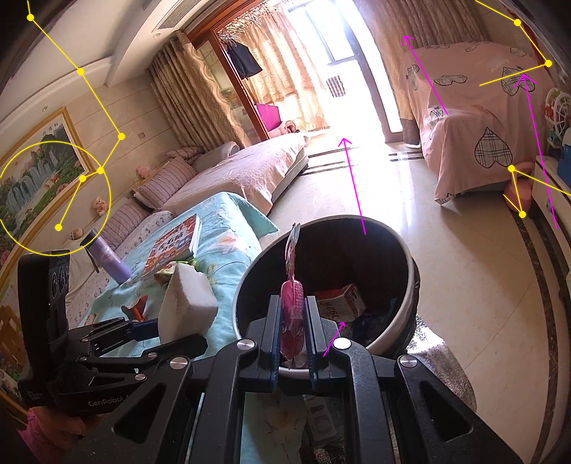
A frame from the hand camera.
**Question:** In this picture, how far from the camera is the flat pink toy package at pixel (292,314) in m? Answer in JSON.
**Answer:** {"result_m": 0.113}

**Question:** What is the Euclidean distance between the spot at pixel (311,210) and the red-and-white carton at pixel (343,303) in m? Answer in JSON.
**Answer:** {"result_m": 1.152}

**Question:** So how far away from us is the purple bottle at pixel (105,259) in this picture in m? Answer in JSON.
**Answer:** {"result_m": 0.478}

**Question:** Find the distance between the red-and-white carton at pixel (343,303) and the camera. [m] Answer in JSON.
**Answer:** {"result_m": 0.291}

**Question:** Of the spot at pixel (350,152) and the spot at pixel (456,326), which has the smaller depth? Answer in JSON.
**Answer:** {"result": "spot at pixel (456,326)"}

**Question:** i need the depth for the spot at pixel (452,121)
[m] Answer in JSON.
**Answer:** {"result_m": 0.610}

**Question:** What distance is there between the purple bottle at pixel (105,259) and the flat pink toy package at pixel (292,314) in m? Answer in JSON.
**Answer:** {"result_m": 0.654}

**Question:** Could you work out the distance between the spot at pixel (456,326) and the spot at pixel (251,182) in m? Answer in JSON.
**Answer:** {"result_m": 1.305}

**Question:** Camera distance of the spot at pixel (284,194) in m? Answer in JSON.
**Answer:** {"result_m": 1.757}

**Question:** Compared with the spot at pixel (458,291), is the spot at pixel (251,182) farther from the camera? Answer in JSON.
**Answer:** {"result": true}

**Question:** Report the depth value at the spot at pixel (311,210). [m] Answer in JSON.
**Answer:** {"result_m": 1.401}

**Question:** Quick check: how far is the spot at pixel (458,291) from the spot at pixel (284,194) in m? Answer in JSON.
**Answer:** {"result_m": 1.451}

